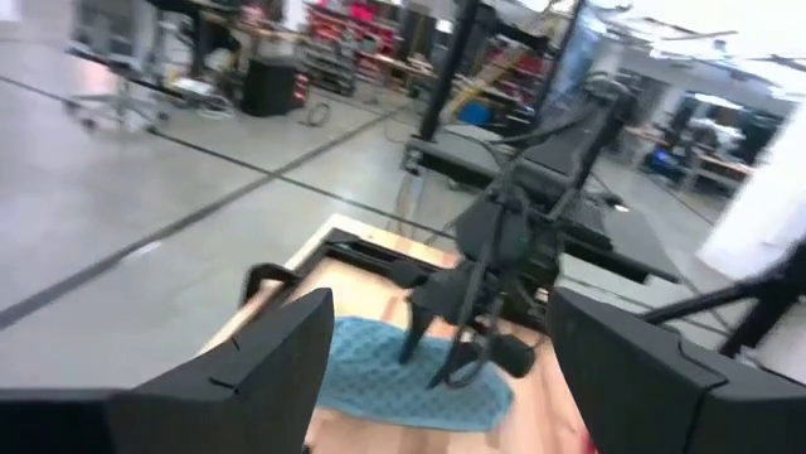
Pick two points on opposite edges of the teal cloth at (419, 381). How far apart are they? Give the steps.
Actual size ≈ 10.3 cm
Edge pixels: (409, 426), (429, 338)
Size in the image = √((429 − 409)² + (426 − 338)²) = 90 px
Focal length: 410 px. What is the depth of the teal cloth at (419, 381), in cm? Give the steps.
Depth = focal length × actual size ÷ size in the image = 410 × 10.3 ÷ 90 = 46.9 cm
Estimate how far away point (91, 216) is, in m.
2.150
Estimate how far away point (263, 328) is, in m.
0.079
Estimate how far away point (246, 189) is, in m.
2.906
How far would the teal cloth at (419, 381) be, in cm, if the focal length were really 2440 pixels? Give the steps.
Depth = focal length × actual size ÷ size in the image = 2440 × 10.3 ÷ 90 = 279.2 cm
